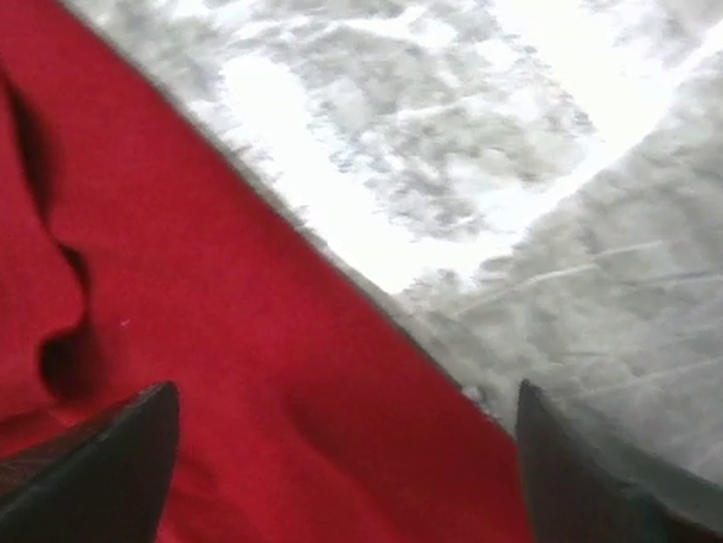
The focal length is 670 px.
1. If I'm looking through this camera, how far away is the spot at pixel (223, 509)?
About 18.6 cm.
2. camera-to-spot at pixel (377, 333) minus camera-to-spot at pixel (28, 496)?
About 7.4 cm.
3. What's the z-distance of the spot at pixel (224, 445) from the camera?
About 17.9 cm.
4. Compute the depth of the spot at pixel (628, 258) in camera coordinates.
About 14.3 cm.
5. What distance separates the spot at pixel (696, 462) from the spot at pixel (224, 445)?
About 11.7 cm.
6. I need to know: is the spot at pixel (340, 116) nearer the camera than the spot at pixel (696, 462) is? Return a boolean.
False
7. Distance, the spot at pixel (377, 333) to the spot at pixel (28, 496)?
About 8.9 cm.
